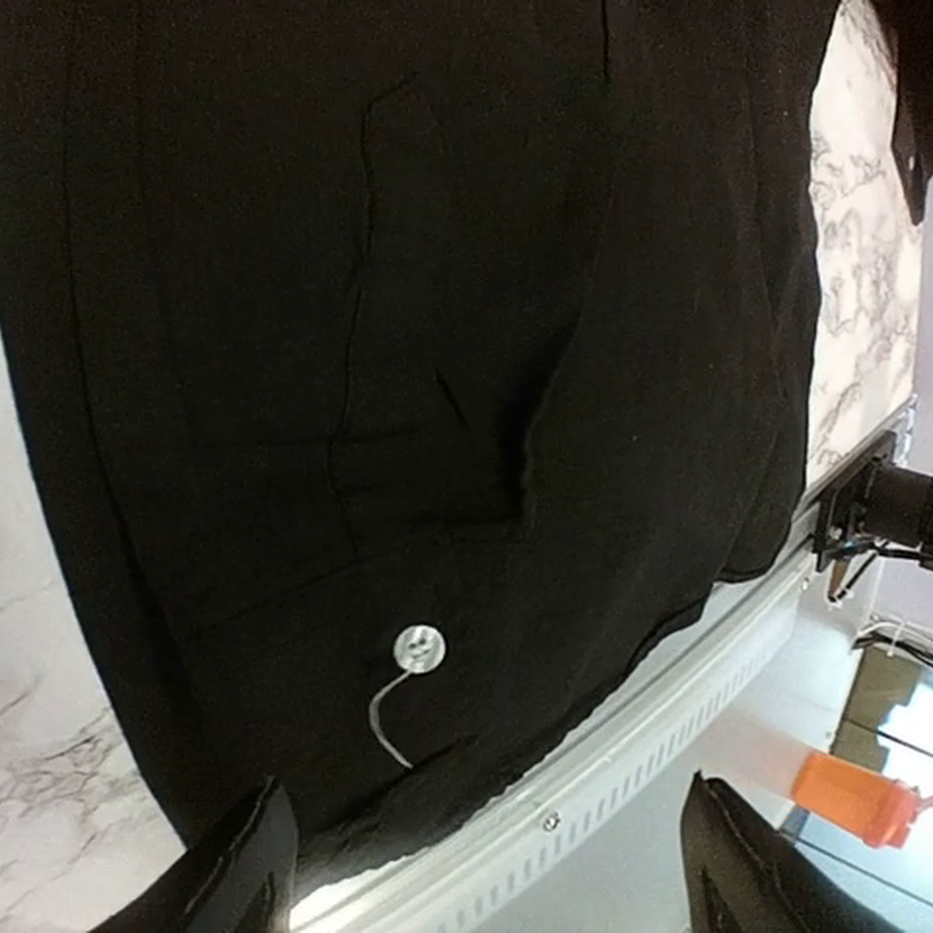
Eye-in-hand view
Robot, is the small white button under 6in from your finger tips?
yep
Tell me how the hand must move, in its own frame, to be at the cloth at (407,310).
0.7in left, then 2.4in up, then 3.4in forward
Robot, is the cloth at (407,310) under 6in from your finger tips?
yep
